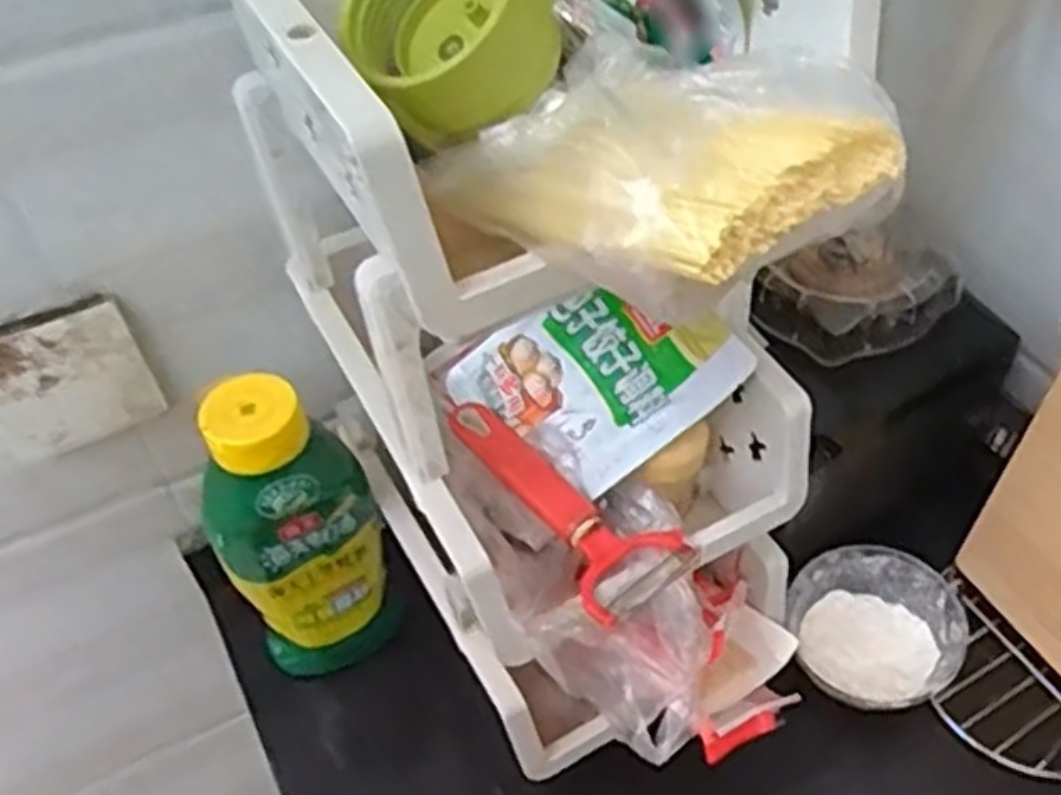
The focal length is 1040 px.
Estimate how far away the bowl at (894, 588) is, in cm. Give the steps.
Endpoints: (786, 625), (968, 625)
Actual span ~ 12.7 cm
Span in pixels = 968 - 786 = 182 px
Distance = focal length * actual span / span in pixels = 1040 * 12.7 / 182 = 72.6 cm
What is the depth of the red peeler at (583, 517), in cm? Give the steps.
Endpoints: (446, 419), (615, 616)
Actual span ~ 14.2 cm
Span in pixels = sqrt((615 - 446)**2 + (616 - 419)**2) = 260 px
Distance = focal length * actual span / span in pixels = 1040 * 14.2 / 260 = 56.8 cm
